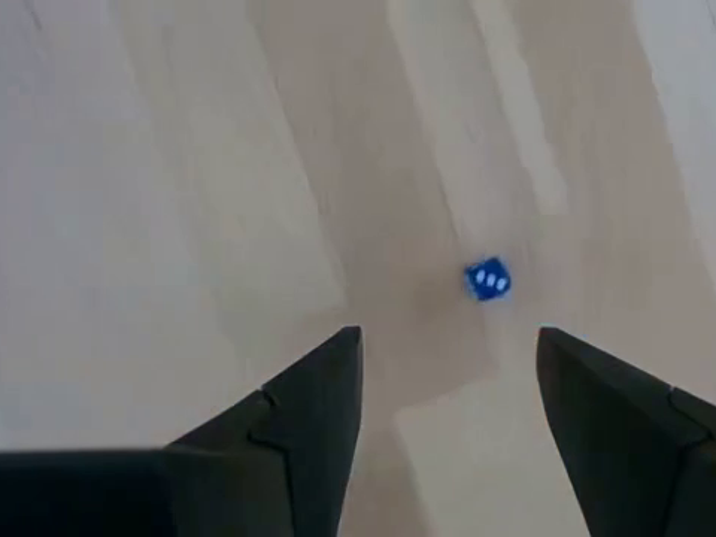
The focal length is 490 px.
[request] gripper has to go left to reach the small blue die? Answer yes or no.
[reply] No
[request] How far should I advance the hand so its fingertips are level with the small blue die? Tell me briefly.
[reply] Close to 75 millimetres.
